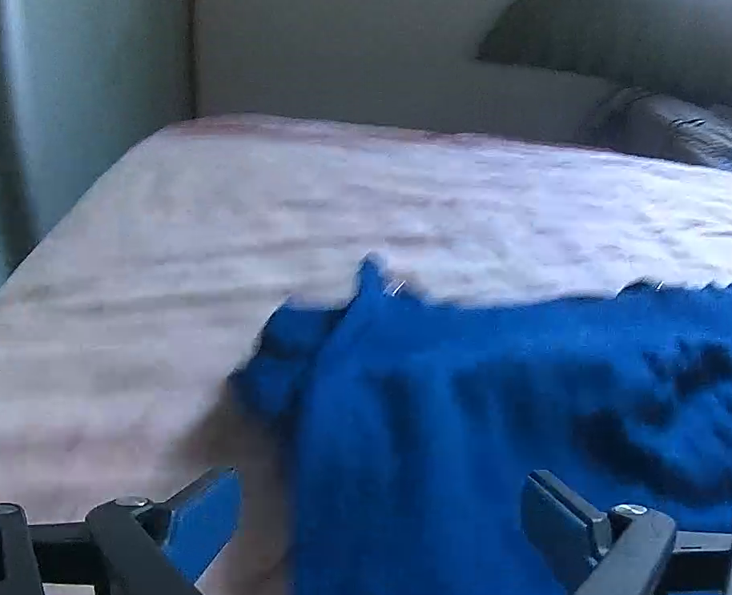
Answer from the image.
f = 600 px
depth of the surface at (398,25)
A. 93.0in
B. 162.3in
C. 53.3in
C. 53.3in
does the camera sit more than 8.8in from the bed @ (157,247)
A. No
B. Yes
B. Yes
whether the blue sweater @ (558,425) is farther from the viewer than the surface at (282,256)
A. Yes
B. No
B. No
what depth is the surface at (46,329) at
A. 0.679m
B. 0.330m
B. 0.330m
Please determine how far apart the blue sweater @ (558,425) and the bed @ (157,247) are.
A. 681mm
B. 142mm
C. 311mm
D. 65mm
C. 311mm
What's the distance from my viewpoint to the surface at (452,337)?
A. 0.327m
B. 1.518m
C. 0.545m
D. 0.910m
A. 0.327m
